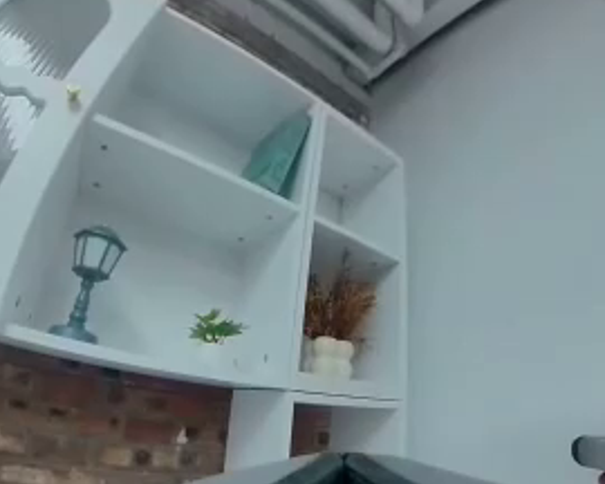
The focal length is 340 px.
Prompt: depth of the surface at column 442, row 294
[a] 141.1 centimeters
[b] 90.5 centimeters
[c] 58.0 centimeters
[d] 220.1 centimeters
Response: [b] 90.5 centimeters

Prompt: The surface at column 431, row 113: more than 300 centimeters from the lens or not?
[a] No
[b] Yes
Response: [a] No

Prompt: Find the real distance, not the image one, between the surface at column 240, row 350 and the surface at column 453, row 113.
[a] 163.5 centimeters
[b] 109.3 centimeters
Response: [b] 109.3 centimeters

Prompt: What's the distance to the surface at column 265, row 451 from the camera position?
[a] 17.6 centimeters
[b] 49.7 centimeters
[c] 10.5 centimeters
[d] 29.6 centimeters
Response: [b] 49.7 centimeters

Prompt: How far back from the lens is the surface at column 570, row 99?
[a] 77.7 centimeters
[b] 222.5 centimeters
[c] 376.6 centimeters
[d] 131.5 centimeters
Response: [a] 77.7 centimeters

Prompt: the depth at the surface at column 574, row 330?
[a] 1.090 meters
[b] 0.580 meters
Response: [b] 0.580 meters

